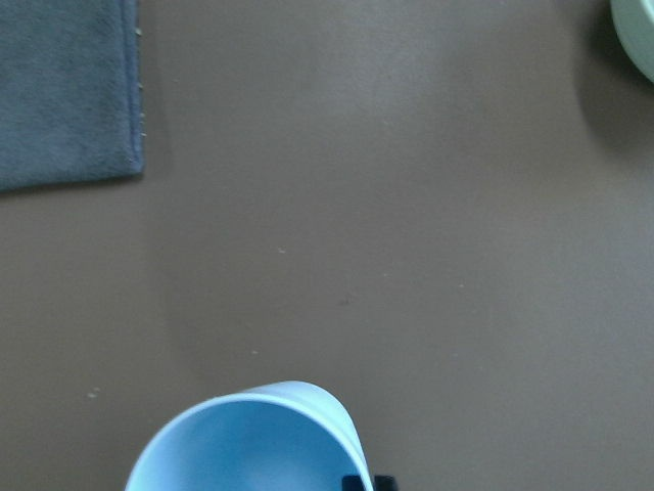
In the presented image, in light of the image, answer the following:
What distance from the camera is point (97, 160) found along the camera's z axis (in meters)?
0.260

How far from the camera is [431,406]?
24.7cm

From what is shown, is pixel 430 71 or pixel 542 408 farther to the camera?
pixel 430 71

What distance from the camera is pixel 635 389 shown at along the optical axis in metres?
0.242

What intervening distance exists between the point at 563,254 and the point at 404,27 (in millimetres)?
155

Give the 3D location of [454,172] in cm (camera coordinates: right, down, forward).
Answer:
(6.9, -3.9, 26.0)

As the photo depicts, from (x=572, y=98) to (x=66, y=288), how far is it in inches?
11.83

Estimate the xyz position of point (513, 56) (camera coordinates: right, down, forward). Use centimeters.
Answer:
(10.4, -10.5, 26.5)

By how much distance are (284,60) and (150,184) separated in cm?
10.4

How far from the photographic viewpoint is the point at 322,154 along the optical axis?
26.5 cm

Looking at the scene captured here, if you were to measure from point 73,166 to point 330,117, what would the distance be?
14.6 centimetres

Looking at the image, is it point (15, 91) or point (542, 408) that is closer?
point (542, 408)

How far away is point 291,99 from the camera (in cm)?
27.0

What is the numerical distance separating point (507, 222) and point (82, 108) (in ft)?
0.804

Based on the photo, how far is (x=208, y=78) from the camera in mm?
274

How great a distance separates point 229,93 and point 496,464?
248 mm

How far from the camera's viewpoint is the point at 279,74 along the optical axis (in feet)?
0.891

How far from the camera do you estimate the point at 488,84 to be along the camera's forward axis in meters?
0.264

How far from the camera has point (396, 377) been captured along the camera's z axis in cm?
25.0

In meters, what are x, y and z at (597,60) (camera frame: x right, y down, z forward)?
(0.150, -0.102, 0.262)
